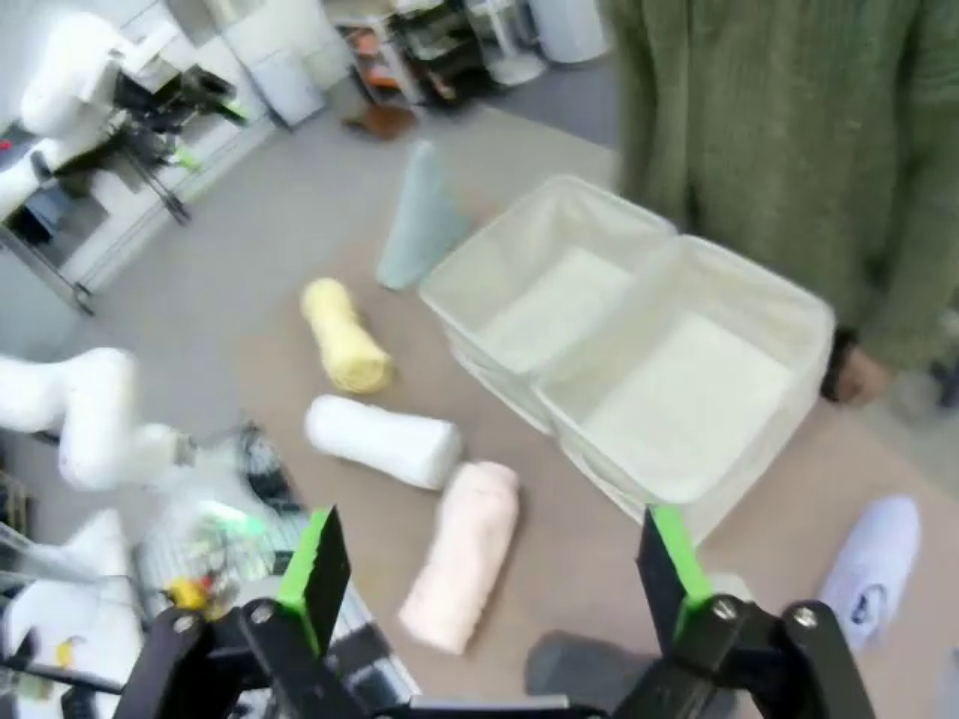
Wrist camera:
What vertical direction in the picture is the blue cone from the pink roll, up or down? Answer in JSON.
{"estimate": "up"}
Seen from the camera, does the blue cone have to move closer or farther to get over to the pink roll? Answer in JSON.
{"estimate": "closer"}
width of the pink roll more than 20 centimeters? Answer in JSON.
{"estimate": false}
